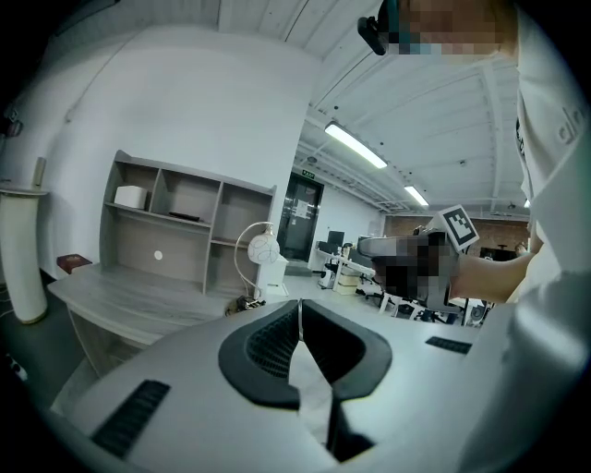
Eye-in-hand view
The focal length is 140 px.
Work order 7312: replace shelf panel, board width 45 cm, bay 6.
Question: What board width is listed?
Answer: 45 cm

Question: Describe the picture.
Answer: A fisheye view past dark gripper jaws shows an office-like room with a wooden desk and shelves against a white wall, ceiling lights, a dark door, and a person at the right holding a device with a black-and-white square marker.

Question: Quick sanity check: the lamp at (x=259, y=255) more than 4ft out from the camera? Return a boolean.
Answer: False

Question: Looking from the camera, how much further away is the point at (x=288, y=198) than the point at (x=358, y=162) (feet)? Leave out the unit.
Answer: 2.7

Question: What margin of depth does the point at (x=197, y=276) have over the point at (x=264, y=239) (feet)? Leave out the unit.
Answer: 0.3

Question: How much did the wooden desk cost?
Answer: The photo can't show what the desk cost.

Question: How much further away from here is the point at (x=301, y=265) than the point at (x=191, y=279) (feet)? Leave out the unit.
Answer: 10.1

